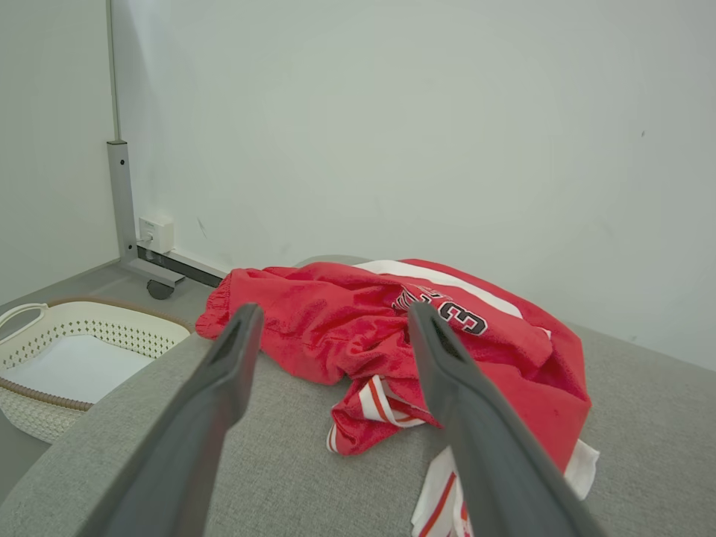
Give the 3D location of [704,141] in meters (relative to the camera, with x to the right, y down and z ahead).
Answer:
(0.500, -0.184, 0.544)

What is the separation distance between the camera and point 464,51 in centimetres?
57.6

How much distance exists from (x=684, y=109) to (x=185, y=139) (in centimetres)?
86.5

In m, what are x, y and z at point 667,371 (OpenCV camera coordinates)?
(0.271, 0.090, 0.336)

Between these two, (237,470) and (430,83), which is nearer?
(237,470)

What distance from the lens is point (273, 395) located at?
0.225 metres

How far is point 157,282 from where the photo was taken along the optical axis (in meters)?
0.816

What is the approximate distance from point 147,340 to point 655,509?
25.75 inches

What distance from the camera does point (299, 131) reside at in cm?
69.0

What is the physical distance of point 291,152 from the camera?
710 millimetres

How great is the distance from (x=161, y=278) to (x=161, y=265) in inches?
2.98

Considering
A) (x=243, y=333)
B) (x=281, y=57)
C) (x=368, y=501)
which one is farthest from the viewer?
(x=281, y=57)

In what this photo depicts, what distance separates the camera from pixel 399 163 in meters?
0.669

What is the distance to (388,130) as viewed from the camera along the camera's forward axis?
0.651 m

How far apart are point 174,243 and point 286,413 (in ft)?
2.615

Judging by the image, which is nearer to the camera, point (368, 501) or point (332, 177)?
point (368, 501)

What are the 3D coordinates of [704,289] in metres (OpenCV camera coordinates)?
(0.570, 0.034, 0.630)

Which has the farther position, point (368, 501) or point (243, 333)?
point (368, 501)

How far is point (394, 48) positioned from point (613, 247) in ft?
1.608

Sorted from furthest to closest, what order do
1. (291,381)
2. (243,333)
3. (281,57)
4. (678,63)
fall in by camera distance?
(281,57) → (678,63) → (291,381) → (243,333)

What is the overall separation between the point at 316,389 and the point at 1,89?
632mm

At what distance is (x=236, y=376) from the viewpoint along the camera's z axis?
80 mm

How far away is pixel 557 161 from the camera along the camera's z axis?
1.987 ft
